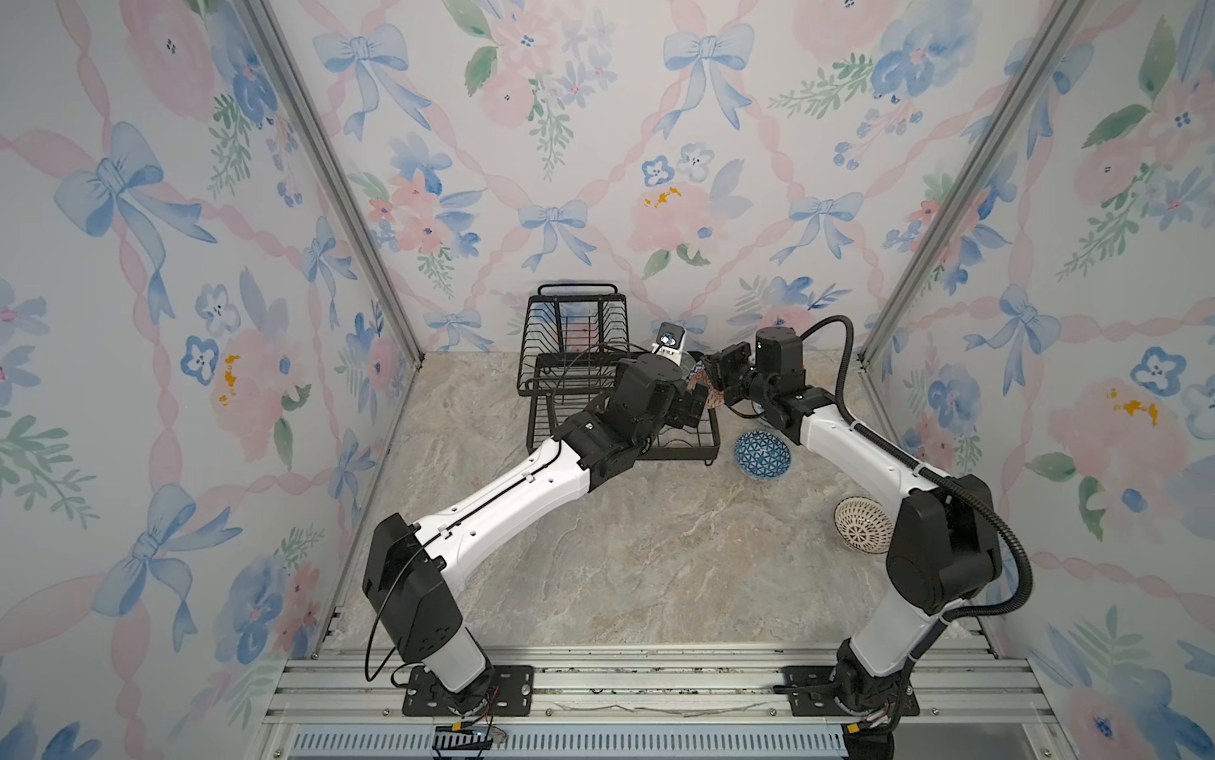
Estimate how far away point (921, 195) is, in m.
0.931
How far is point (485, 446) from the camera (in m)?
1.060
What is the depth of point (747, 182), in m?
0.920
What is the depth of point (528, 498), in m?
0.481
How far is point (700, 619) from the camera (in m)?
0.832
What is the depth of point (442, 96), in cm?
80.9
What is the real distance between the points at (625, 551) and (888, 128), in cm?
90.4
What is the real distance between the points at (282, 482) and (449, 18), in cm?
76.3
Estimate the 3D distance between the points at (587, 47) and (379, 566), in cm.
81.0
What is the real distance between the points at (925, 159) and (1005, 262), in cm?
23.7
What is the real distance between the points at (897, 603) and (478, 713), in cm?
62.3
